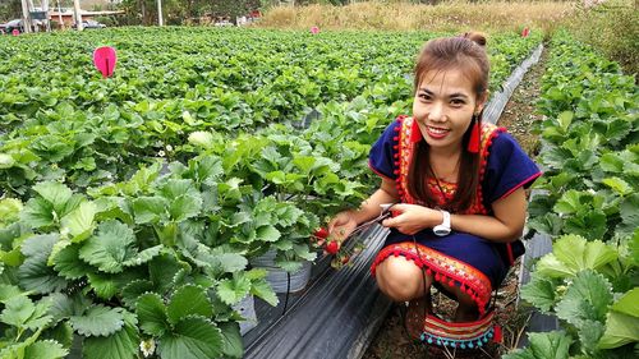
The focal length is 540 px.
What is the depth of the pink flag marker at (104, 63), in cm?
506.2
